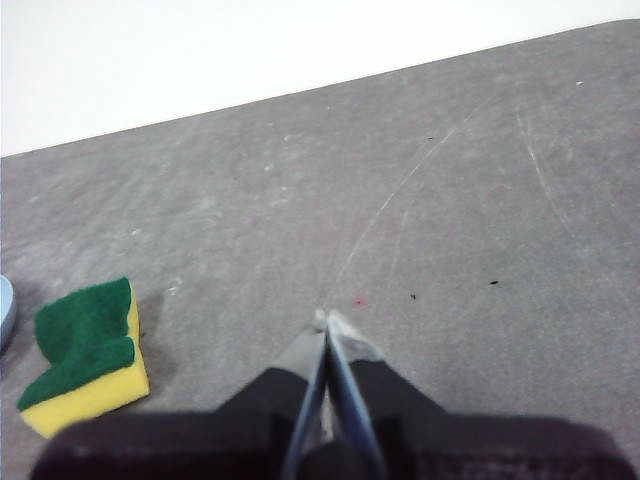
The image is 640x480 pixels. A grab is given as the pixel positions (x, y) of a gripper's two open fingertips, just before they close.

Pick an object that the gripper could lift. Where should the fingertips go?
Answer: [[31, 365], [156, 315]]

